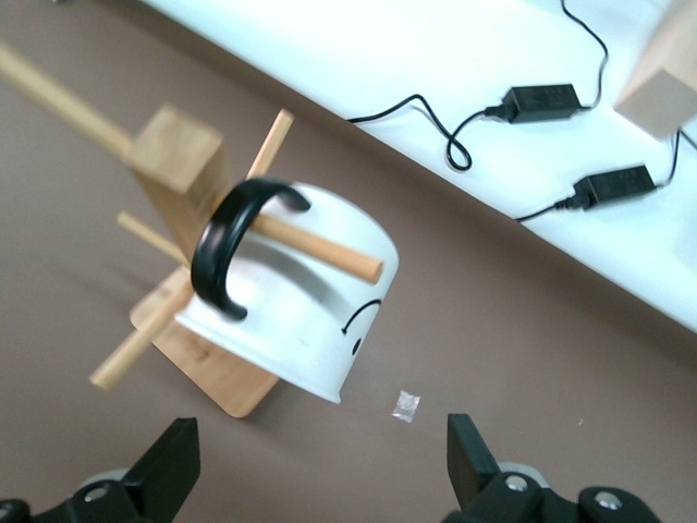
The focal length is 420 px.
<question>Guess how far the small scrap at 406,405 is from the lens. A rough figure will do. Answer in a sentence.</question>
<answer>The small scrap at 406,405 sits about 0.47 m away.</answer>
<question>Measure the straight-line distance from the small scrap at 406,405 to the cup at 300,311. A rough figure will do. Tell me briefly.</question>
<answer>~0.32 m</answer>
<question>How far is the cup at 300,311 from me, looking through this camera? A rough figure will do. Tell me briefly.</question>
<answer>Maybe 0.19 m.</answer>
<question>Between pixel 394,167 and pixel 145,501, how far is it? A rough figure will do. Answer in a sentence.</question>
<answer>My estimate is 0.49 m.</answer>
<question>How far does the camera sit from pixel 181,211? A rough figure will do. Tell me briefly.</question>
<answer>Estimated at 0.16 m.</answer>
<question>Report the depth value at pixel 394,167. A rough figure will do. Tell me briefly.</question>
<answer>Maybe 0.55 m.</answer>
